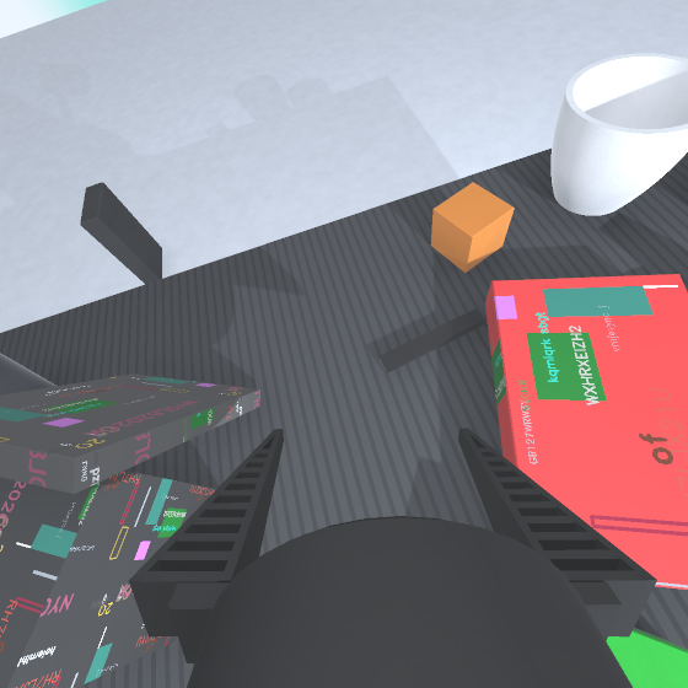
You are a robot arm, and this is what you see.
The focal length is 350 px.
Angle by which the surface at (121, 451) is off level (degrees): 90
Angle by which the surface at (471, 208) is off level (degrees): 0
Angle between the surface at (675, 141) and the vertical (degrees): 2
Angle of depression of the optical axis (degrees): 61
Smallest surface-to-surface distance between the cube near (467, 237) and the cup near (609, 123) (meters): 0.051
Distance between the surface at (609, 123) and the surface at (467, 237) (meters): 0.163
